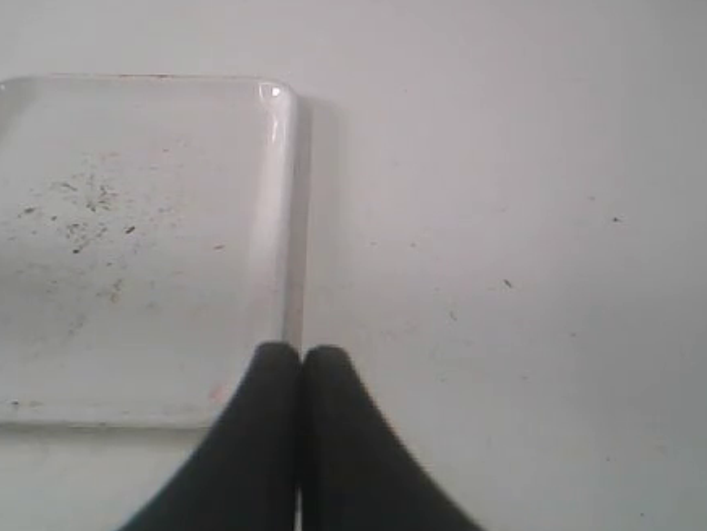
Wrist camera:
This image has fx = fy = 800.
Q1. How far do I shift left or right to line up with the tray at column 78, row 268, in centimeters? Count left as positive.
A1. 10.1

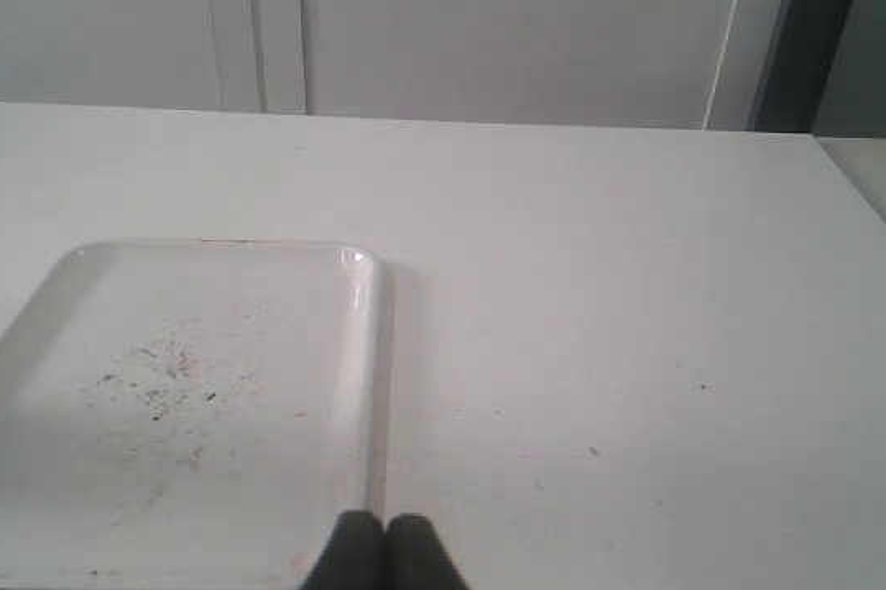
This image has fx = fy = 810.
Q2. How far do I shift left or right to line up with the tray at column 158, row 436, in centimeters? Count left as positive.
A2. 10.0

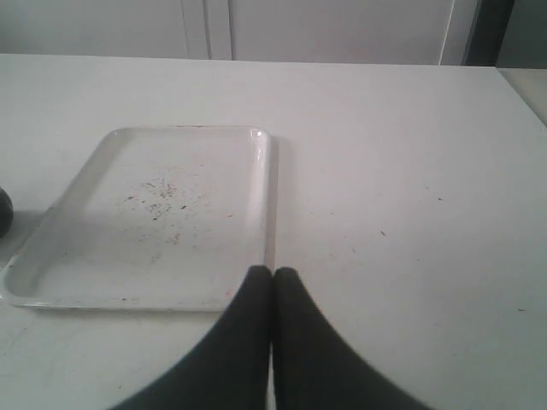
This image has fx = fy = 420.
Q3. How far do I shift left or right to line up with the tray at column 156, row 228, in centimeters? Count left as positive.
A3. 9.9

